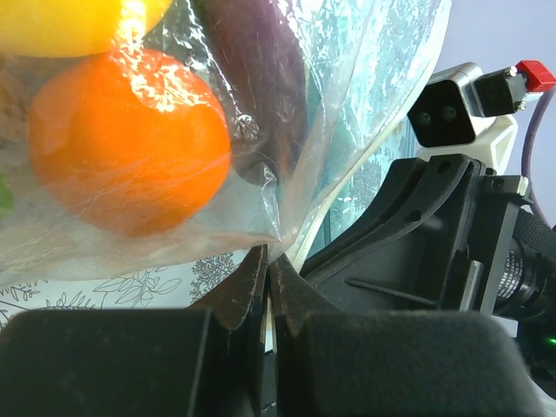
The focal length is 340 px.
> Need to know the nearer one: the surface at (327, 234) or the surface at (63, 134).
The surface at (63, 134).
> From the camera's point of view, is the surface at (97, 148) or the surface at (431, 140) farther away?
The surface at (431, 140).
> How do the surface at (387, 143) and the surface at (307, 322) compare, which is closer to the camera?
The surface at (307, 322).
